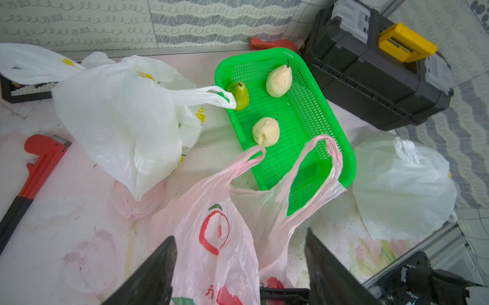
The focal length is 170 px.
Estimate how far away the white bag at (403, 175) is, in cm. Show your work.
True size ~ 24.4 cm
Edge pixels: (403, 140), (405, 239)
Size in the image = sqrt((405 - 403)**2 + (239 - 140)**2) = 99 px
Depth = focal length * true size / size in the image = 170 * 24.4 / 99 = 41.9 cm
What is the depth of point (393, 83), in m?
0.456
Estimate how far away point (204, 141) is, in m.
0.439
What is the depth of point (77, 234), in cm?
32.7
